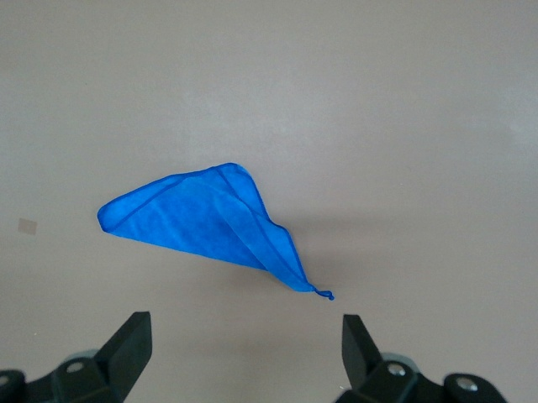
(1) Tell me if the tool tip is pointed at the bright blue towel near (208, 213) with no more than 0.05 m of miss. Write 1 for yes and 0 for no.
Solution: 0
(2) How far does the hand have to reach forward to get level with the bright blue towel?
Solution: Something like 0.38 m.
